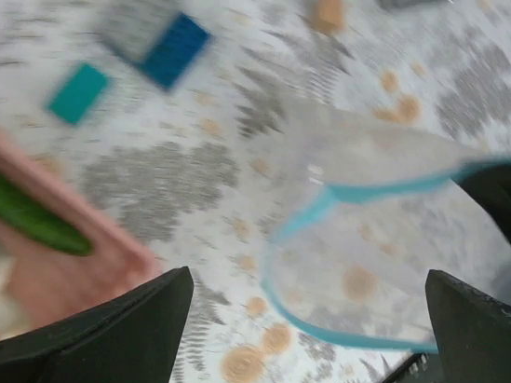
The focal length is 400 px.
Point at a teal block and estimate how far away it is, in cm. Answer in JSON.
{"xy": [76, 97], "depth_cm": 31.4}
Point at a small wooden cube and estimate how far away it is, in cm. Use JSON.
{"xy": [329, 19], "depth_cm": 39.2}
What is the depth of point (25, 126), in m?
0.309
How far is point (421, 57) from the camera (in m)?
0.468
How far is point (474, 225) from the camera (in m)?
0.502
